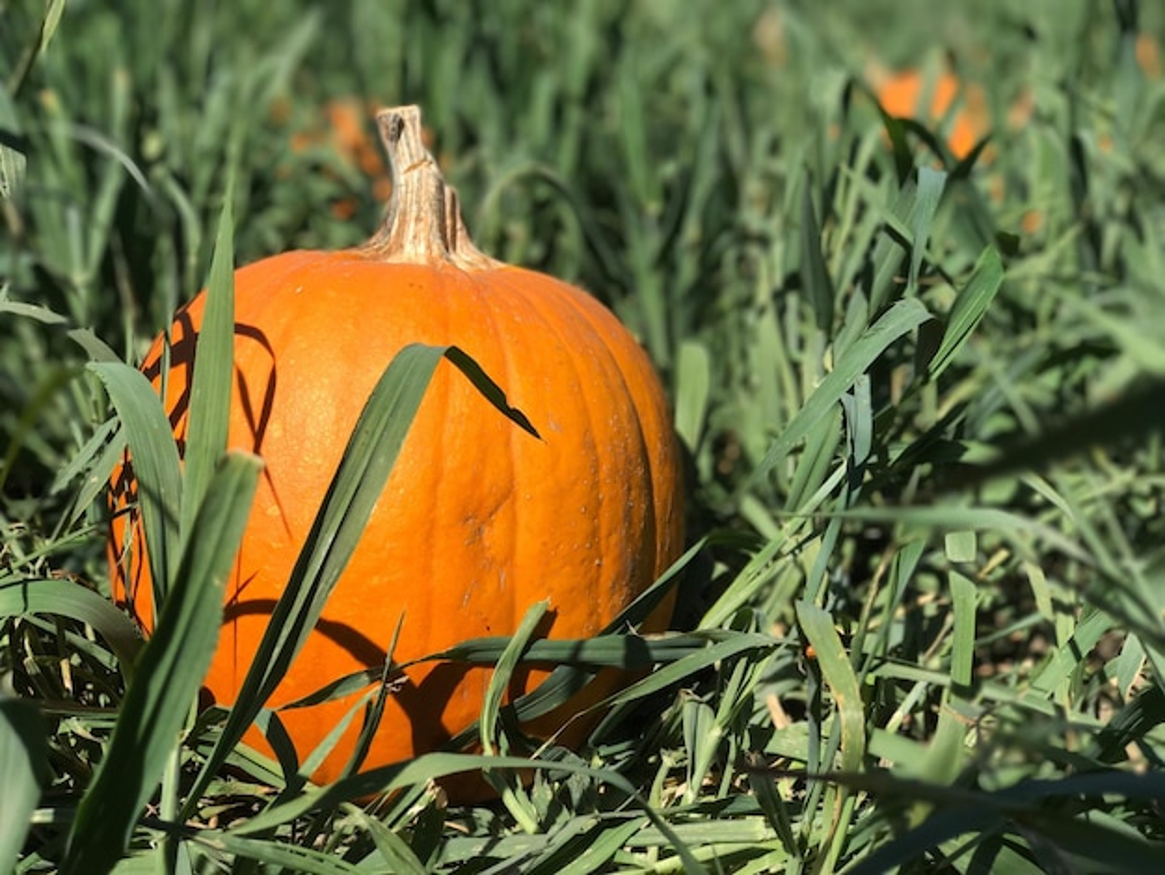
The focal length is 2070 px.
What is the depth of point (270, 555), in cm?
72.1
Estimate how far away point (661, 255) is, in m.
1.08
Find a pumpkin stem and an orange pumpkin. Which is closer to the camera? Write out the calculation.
Pumpkin stem: pixel (419, 203), depth ~ 80.7 cm
Orange pumpkin: pixel (445, 471), depth ~ 72.2 cm
Compare the depths: 72.2 < 80.7
Answer: orange pumpkin
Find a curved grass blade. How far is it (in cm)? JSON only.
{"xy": [341, 527], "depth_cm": 66.1}
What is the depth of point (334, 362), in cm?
73.0
